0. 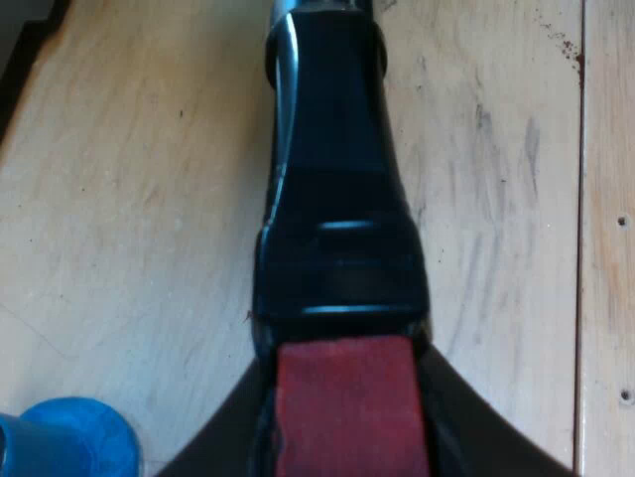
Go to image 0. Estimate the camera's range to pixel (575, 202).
24.9 cm
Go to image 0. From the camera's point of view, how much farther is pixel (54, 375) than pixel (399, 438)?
15.0 cm
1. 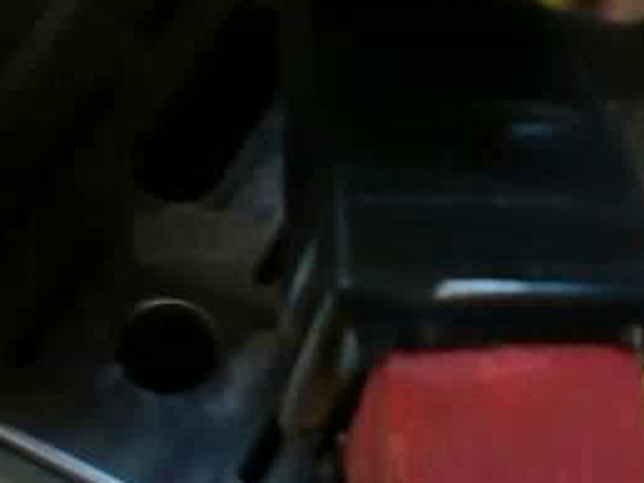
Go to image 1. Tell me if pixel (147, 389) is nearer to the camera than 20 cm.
no
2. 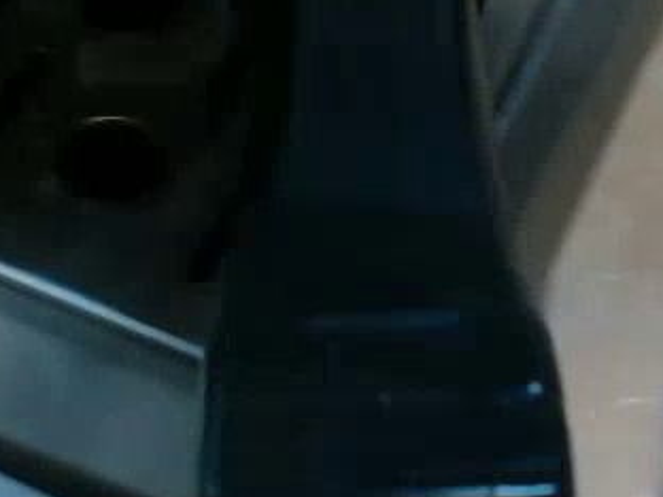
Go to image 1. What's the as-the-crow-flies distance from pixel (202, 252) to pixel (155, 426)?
3.7 cm
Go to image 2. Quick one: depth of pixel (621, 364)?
27.3 cm
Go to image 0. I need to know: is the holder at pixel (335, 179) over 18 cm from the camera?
no
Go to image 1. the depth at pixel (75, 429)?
25.8 cm
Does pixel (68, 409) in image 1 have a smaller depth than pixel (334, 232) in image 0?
no
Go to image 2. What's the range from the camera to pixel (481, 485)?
8.5 cm
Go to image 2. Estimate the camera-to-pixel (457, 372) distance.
9.0 cm
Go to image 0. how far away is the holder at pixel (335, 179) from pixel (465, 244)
15.4 cm
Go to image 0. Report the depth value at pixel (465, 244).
24.3 cm
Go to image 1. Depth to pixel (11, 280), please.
27.1 cm
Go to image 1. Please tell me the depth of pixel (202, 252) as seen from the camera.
28.0 cm
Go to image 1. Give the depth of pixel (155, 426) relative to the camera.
26.1 cm
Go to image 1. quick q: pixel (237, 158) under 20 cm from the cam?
no
